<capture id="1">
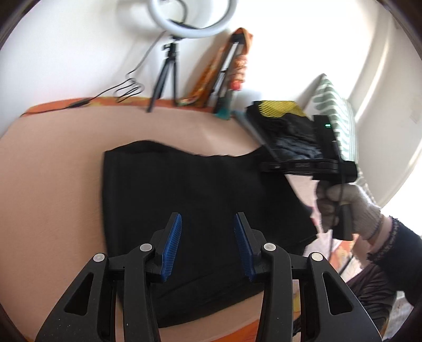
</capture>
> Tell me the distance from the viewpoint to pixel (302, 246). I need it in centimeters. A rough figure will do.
About 20 centimetres.
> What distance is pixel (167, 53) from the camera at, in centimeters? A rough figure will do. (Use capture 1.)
About 30 centimetres.
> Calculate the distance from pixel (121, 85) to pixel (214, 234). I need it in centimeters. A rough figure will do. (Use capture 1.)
About 45 centimetres.
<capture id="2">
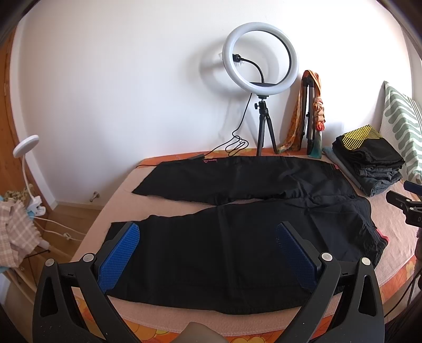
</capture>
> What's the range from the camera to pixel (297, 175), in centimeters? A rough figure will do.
About 41 centimetres.
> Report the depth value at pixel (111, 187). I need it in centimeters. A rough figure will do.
About 76 centimetres.
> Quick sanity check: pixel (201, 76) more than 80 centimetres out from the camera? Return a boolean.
False
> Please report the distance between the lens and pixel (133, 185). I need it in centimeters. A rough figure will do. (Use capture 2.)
About 48 centimetres.
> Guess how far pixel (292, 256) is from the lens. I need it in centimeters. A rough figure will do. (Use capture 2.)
About 8 centimetres.
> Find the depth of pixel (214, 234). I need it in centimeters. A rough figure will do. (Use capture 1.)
About 19 centimetres.
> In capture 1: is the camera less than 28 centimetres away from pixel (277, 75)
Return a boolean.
False
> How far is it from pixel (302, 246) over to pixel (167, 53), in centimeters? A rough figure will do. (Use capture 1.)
About 47 centimetres.
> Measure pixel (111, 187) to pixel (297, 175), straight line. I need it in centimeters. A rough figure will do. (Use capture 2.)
About 84 centimetres.
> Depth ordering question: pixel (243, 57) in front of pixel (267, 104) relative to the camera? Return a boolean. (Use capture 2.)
True
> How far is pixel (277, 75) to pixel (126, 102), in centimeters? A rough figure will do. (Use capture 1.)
About 56 centimetres.
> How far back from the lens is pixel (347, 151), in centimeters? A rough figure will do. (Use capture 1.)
About 68 centimetres.
